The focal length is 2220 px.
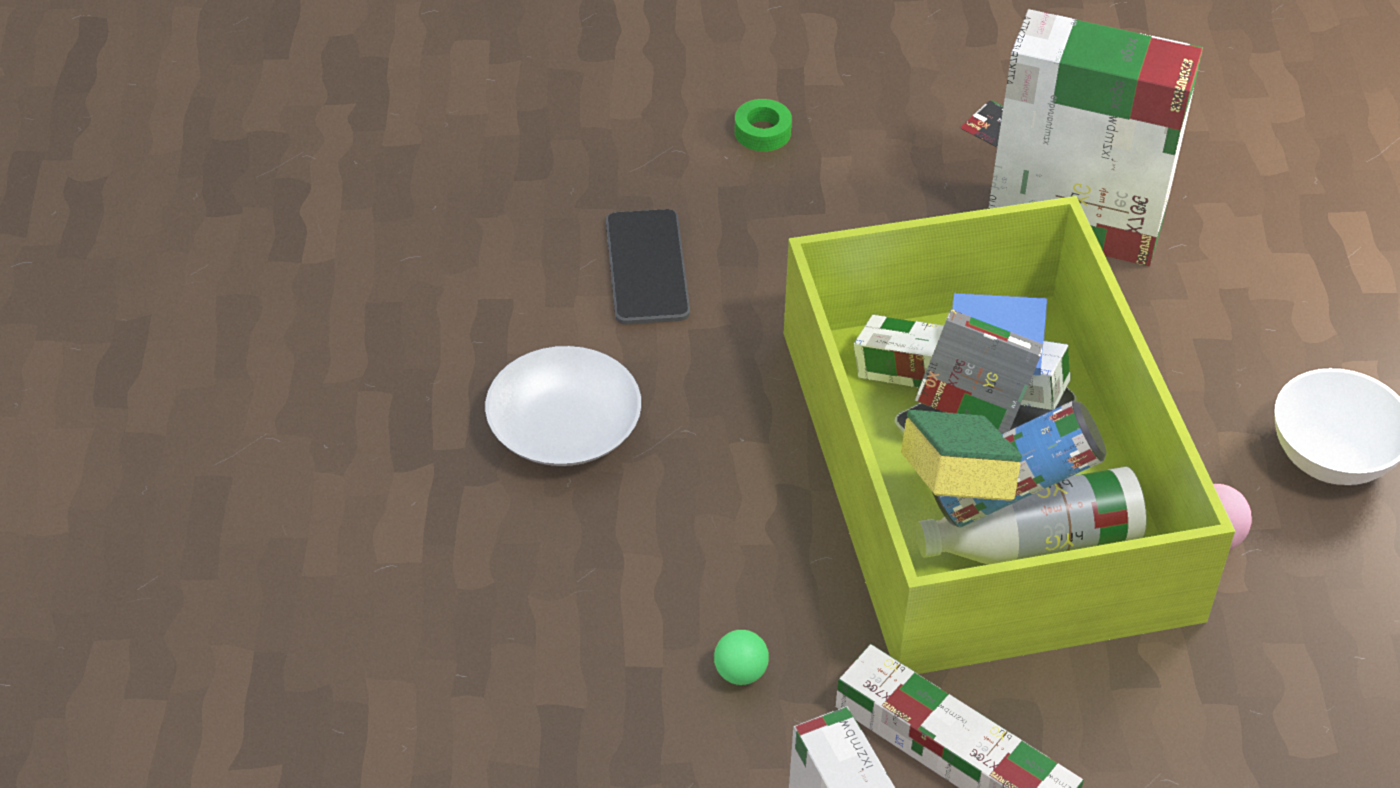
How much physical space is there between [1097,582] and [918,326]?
1.061 ft

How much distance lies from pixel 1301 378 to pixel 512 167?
2.509 feet

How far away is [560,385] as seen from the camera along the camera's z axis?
1.948 m

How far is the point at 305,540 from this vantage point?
184.1 centimetres

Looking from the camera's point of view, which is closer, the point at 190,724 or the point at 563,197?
the point at 190,724

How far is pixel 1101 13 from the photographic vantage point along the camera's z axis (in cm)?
230.4

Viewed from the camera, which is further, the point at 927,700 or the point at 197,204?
the point at 197,204

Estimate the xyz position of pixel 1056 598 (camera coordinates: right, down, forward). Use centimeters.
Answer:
(27.6, 15.9, 172.0)

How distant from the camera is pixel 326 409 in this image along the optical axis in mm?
1936

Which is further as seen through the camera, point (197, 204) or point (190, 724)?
point (197, 204)

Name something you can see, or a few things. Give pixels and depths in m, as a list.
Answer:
- ball (741, 657): 1.721 m
- bowl (1339, 426): 1.927 m

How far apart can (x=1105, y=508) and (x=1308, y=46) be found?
0.717 m

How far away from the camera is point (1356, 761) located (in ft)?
5.607

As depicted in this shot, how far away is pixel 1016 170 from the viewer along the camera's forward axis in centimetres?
202.8

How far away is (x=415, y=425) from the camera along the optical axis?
1.925 meters

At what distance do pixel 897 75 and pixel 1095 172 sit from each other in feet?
1.016

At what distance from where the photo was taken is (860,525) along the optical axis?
1804mm

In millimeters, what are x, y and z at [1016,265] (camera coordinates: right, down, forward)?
(284, -115, 1987)
